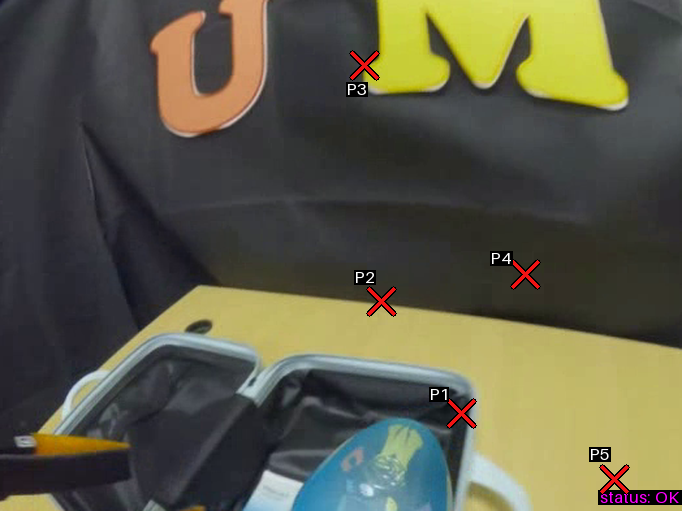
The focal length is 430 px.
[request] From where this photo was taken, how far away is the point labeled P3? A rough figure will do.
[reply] approx. 59 centimeters
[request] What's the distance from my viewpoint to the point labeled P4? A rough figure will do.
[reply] approx. 64 centimeters
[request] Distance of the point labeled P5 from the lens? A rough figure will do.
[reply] approx. 32 centimeters
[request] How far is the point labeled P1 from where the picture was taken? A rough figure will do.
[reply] approx. 37 centimeters
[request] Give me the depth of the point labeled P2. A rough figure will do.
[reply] approx. 75 centimeters
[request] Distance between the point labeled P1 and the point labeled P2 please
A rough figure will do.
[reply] approx. 39 centimeters
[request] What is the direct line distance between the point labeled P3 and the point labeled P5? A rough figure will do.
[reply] approx. 69 centimeters
